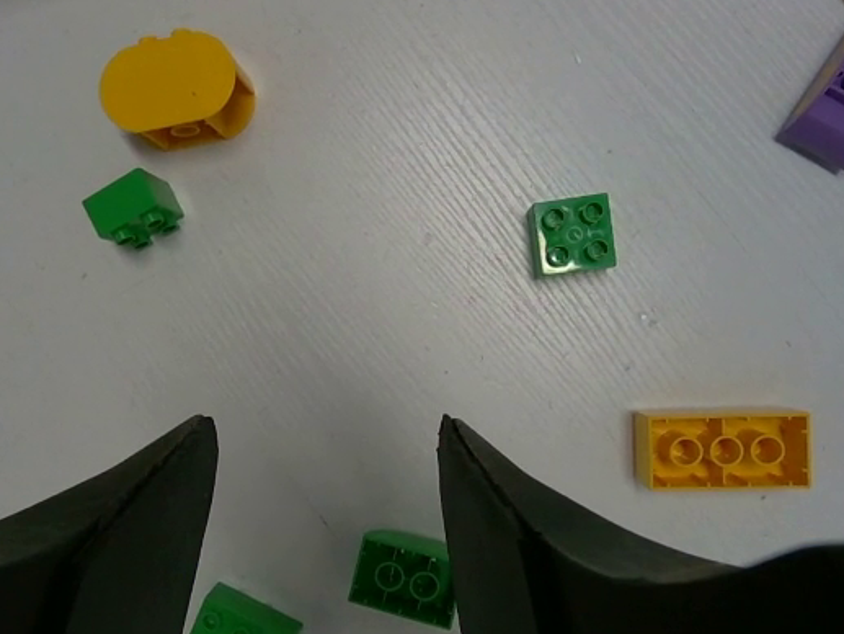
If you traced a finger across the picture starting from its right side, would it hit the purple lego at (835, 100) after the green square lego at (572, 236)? no
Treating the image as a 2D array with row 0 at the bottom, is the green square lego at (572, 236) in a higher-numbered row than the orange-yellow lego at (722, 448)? yes
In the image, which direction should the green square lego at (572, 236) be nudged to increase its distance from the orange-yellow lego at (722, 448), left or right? left
